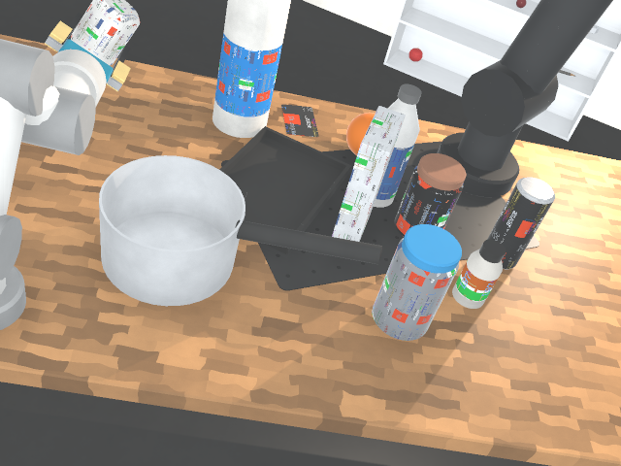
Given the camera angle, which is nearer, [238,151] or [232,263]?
[232,263]

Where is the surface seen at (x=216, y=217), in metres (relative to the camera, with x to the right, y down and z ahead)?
(-0.124, -0.020, 0.920)

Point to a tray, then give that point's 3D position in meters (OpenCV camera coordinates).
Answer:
(283, 181), at (-0.040, -0.077, 1.035)

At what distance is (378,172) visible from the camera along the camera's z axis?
0.849 metres

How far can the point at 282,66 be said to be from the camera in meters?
2.953

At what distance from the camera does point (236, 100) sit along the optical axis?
3.453ft

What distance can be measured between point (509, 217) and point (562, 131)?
2272mm

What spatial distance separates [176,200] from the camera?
926 millimetres

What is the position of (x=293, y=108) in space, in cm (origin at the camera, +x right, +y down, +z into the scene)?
(-2.9, -21.3, 118.8)

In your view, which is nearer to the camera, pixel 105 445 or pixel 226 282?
pixel 226 282

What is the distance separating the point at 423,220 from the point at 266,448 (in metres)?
0.910

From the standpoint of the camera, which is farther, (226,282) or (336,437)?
(336,437)

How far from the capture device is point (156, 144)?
1043 millimetres

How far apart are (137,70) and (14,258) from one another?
21.19 inches

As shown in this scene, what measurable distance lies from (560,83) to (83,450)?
7.547 feet

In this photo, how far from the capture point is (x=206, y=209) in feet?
3.032

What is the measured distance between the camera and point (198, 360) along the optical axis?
78.0 centimetres

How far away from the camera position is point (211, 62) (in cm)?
285.7
